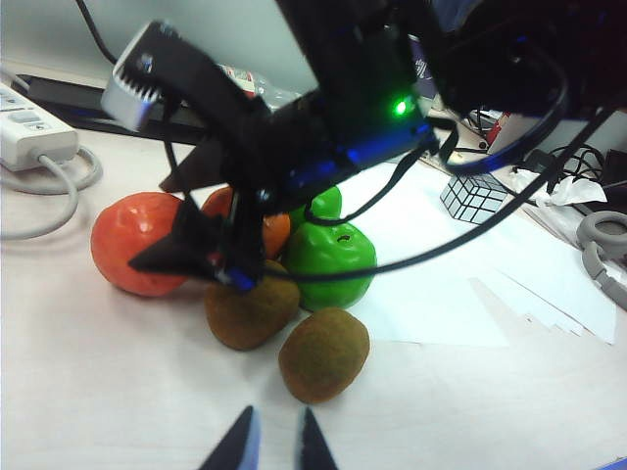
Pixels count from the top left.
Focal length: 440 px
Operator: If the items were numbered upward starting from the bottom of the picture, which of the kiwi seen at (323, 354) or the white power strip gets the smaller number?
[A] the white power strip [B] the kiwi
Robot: B
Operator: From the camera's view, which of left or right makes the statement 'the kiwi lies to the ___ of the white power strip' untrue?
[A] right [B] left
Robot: B
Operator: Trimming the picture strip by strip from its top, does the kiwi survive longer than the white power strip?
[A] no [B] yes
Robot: B
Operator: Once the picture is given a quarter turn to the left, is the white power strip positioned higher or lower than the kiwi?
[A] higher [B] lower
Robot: B
